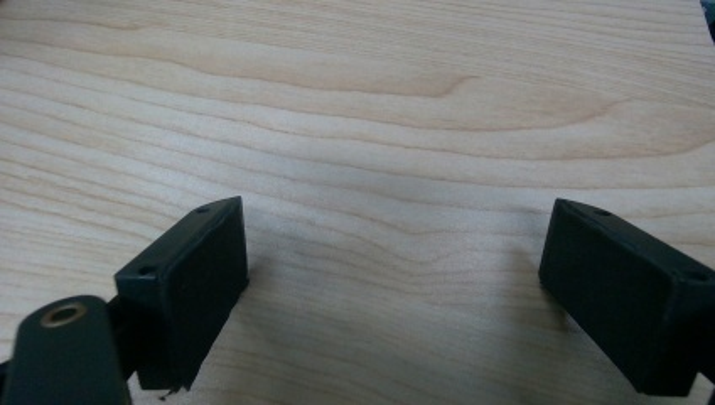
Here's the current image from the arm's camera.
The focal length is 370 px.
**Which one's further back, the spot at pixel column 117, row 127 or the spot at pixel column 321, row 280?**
the spot at pixel column 117, row 127

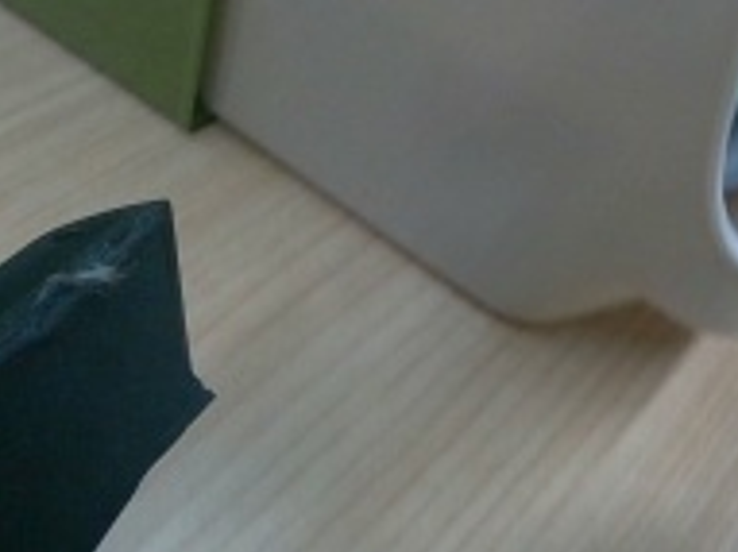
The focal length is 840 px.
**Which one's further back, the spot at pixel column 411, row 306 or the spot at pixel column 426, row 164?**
the spot at pixel column 411, row 306

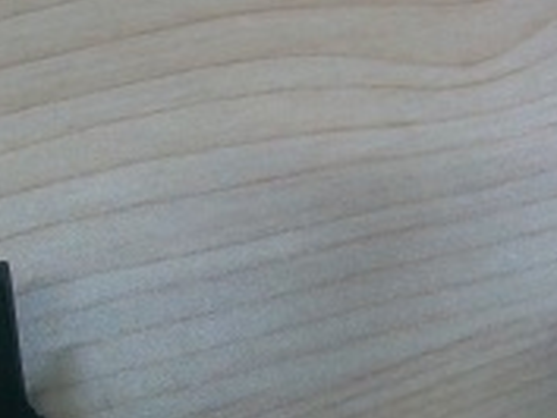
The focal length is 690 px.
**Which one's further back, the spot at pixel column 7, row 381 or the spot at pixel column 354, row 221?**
the spot at pixel column 354, row 221

